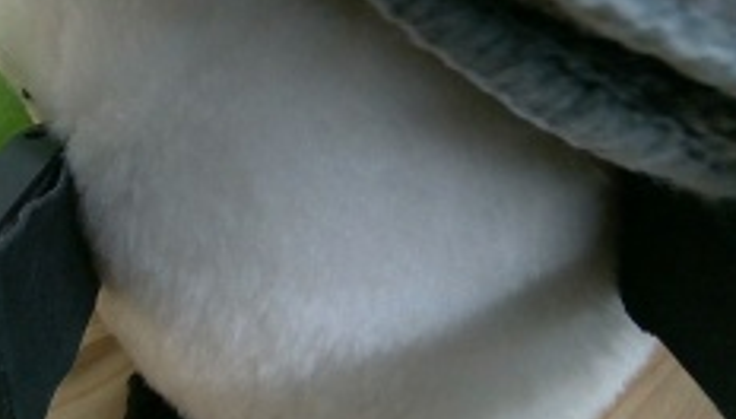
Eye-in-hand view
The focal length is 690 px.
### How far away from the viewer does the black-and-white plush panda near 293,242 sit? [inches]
3.0 inches

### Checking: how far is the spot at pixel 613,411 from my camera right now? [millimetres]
190 millimetres

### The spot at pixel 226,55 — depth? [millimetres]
74 millimetres

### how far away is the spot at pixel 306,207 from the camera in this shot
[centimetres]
7.6 centimetres

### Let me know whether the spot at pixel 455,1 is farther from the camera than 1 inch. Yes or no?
Yes

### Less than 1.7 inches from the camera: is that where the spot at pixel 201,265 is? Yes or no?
No

